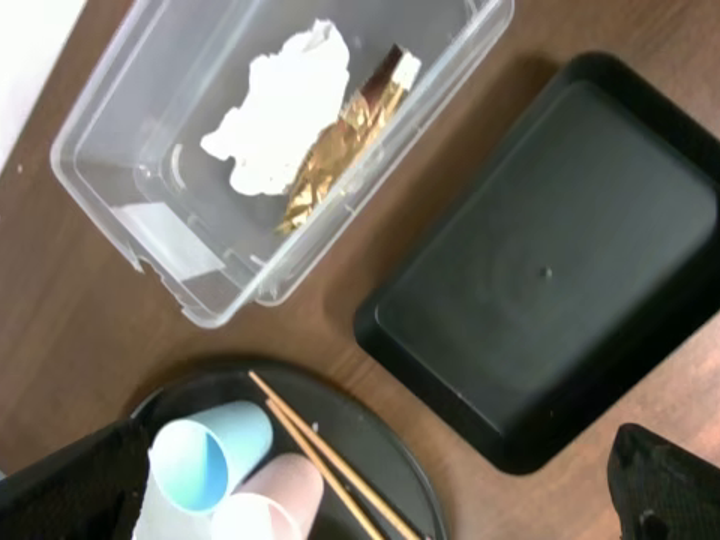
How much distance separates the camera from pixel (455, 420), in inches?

15.9

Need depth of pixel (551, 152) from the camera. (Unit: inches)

14.4

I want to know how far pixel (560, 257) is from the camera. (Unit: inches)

14.8

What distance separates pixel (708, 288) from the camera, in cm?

34.7

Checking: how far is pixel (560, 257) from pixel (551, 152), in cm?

8.1

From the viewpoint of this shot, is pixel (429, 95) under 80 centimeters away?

yes

